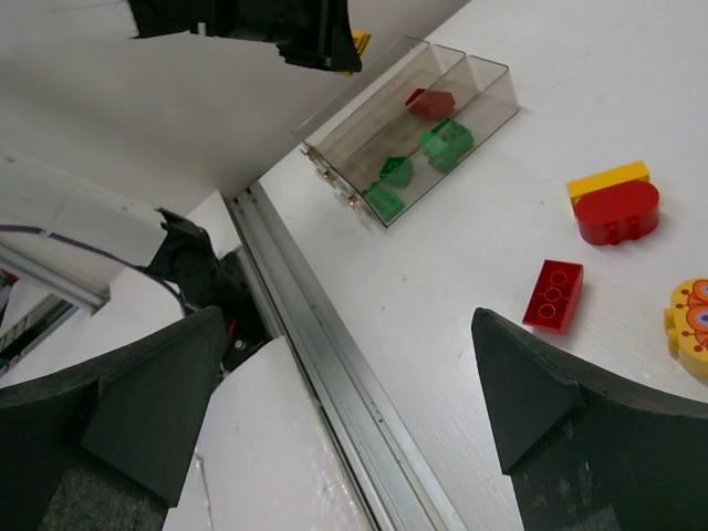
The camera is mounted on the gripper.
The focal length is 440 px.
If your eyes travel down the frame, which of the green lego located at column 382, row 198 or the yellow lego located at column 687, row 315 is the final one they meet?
The yellow lego
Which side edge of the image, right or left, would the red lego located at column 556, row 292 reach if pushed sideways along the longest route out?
Left
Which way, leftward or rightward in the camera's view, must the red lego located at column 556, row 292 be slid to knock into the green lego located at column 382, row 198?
Leftward
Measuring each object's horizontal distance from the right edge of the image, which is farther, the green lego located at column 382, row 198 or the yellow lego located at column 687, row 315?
The green lego
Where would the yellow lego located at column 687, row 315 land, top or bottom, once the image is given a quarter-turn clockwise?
Bottom
